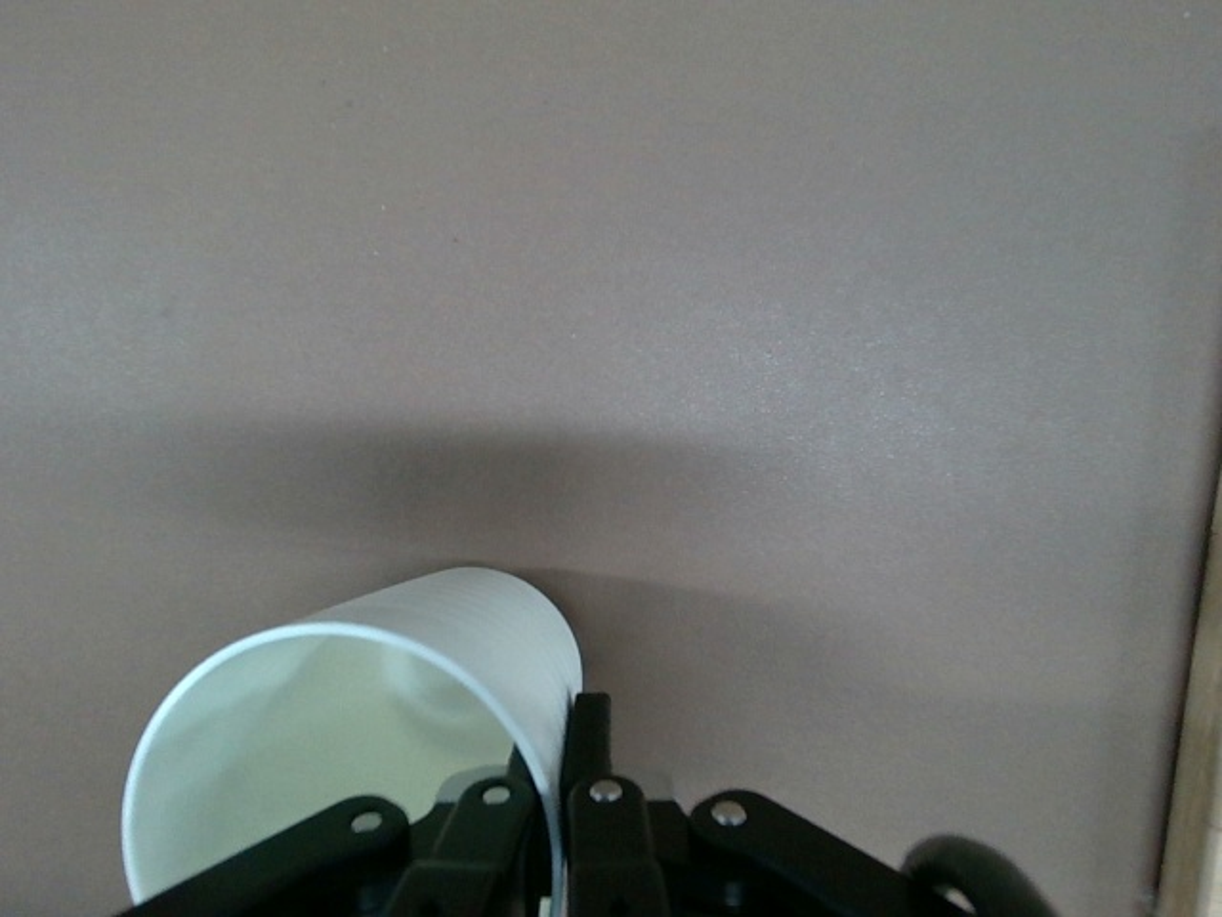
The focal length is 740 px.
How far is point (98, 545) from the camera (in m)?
0.211
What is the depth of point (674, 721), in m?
0.204
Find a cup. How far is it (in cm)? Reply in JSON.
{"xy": [409, 686], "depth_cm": 19.9}
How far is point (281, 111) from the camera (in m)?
0.204
